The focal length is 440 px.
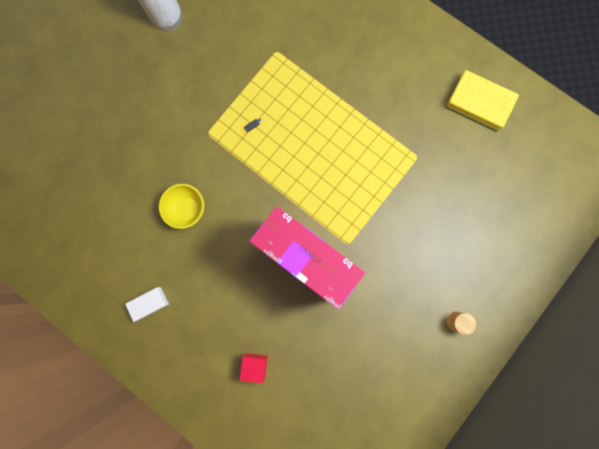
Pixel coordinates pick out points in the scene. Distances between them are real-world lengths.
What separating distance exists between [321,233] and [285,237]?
0.664 feet

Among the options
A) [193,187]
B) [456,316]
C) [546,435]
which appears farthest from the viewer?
[193,187]

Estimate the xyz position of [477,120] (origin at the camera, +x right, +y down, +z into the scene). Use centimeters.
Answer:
(32.9, -19.2, 80.7)

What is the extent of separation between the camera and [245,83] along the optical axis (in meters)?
0.841

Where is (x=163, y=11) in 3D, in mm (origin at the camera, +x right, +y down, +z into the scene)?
(-249, -391, 800)

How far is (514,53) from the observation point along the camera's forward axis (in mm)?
1813

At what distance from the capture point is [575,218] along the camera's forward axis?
0.790m

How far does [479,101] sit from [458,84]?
4.9 cm

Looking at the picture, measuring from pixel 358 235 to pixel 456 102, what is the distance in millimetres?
300

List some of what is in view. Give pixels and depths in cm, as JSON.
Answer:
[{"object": "bowl", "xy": [181, 206], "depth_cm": 81.4}, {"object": "sponge", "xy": [481, 101], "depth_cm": 78.9}, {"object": "box", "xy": [307, 257], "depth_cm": 60.5}, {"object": "block", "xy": [254, 367], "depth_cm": 74.0}]

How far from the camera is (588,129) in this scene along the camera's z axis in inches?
31.80

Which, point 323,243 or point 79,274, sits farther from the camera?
point 79,274

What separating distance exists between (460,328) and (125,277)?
602mm

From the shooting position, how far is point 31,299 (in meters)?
0.807

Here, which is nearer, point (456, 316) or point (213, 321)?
point (456, 316)

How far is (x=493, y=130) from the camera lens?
31.90 inches

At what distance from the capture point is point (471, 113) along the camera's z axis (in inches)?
31.19

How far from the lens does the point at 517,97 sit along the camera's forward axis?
78.8 cm
